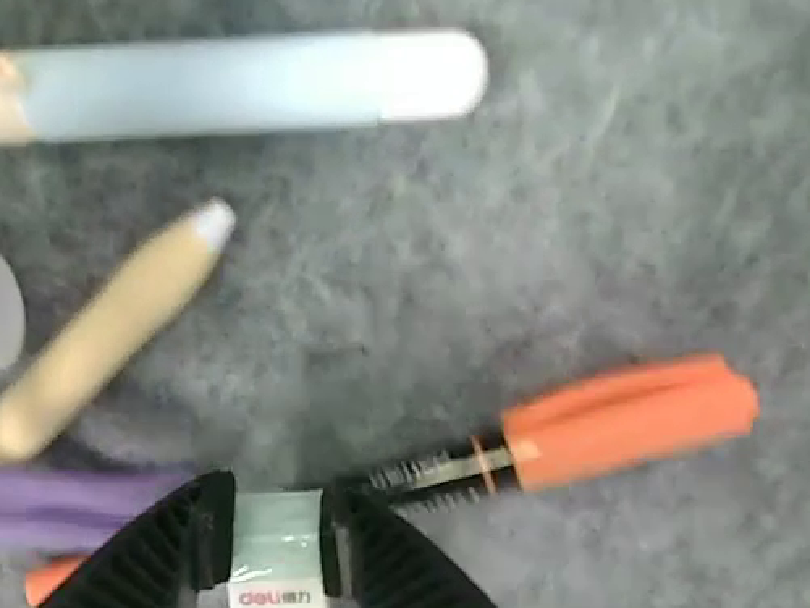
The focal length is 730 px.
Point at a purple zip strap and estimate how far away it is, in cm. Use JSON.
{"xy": [37, 505], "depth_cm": 12.9}
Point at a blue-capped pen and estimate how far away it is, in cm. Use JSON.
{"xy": [199, 84], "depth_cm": 10.7}
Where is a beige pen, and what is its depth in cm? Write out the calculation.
Position in the image: (102, 342)
Opposite edges: (71, 320), (122, 370)
Apparent size = √((122 − 71)² + (370 − 320)²) = 71 px
True size ≈ 1.2 cm
Distance = focal length × true size ÷ apparent size = 730 × 1.2 ÷ 71 = 12.3 cm
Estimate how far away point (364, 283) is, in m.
0.127
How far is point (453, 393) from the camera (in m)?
0.136
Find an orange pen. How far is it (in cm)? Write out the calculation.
Position in the image: (602, 419)
Opposite edges: (539, 397), (563, 484)
Apparent size = √((563 − 539)² + (484 − 397)²) = 90 px
True size ≈ 1.7 cm
Distance = focal length × true size ÷ apparent size = 730 × 1.7 ÷ 90 = 13.8 cm
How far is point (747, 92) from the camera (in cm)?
11.3
